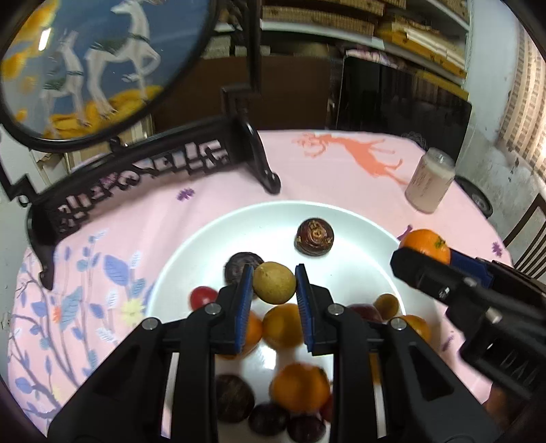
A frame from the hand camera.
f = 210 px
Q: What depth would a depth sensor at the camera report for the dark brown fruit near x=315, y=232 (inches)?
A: 8.1
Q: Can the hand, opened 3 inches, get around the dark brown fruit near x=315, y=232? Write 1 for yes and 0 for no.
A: 1
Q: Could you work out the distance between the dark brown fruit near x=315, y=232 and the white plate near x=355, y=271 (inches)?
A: 2.3
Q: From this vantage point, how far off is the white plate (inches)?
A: 7.9
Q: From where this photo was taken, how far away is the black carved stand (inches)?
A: 11.4
